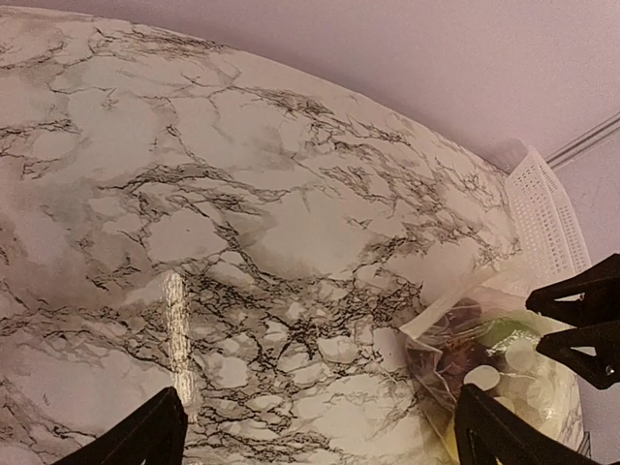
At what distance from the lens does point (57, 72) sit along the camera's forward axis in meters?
0.195

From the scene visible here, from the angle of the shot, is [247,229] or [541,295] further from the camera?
[247,229]

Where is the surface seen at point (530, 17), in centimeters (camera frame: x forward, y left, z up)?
(33.1, -31.3, 32.3)

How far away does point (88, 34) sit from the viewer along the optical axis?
0.734 ft

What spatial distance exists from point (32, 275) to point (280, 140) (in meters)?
0.241

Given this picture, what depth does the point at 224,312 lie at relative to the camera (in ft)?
0.698

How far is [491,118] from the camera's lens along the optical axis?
21.46 inches

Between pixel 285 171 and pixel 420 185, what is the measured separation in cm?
21.3

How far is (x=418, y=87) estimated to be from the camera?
1.507 feet

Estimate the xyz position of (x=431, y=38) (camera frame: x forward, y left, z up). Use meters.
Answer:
(0.373, -0.159, 0.276)

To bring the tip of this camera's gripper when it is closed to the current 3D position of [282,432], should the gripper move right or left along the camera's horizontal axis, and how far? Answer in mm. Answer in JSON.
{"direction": "left", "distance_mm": 24}

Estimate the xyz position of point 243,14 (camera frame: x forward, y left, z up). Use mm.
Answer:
(306, 82, 256)

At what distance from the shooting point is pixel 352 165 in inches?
13.93

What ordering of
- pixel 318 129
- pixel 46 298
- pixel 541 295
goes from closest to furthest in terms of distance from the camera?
pixel 46 298 → pixel 541 295 → pixel 318 129

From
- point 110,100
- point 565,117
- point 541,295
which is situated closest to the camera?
point 541,295

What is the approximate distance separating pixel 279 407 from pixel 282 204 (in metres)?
0.162

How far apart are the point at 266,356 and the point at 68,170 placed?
0.638 ft

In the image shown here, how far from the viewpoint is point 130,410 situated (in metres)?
0.153

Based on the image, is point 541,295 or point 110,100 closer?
point 541,295

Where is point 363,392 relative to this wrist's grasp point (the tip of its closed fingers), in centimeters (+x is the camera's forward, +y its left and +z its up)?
(15.4, -3.8, -7.3)

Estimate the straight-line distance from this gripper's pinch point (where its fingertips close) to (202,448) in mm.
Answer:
127

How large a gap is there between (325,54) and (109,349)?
40.2 cm

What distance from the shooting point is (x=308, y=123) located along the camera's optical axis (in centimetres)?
34.1

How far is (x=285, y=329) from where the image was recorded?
0.233 m

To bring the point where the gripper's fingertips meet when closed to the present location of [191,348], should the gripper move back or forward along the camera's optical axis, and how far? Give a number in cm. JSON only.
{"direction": "forward", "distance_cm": 9.7}

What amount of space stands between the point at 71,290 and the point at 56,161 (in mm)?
95

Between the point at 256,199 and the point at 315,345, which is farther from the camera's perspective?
the point at 256,199
